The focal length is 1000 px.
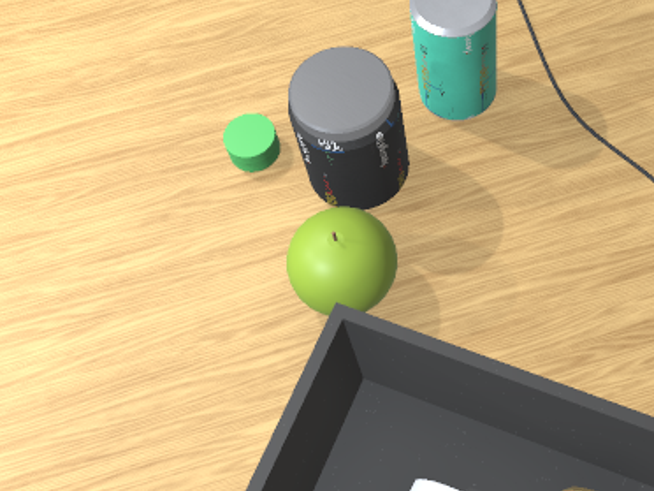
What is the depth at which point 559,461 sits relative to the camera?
69.4 centimetres

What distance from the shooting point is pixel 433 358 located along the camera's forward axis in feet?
2.071

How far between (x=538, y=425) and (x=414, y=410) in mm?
100

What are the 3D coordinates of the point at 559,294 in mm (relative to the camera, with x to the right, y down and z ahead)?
(175, 38, 750)

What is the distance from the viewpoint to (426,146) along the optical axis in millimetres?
823

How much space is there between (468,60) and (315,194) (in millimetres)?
166

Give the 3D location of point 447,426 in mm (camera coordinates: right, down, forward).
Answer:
(85, 127, 718)

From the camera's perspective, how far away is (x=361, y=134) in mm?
708

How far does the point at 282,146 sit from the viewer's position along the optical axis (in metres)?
0.842

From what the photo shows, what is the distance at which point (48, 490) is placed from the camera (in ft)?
2.450

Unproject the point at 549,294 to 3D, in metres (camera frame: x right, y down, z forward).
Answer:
(0.168, 0.038, 0.751)

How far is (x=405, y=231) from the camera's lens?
31.18 inches

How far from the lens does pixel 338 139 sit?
0.711 m

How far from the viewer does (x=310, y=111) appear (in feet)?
2.335
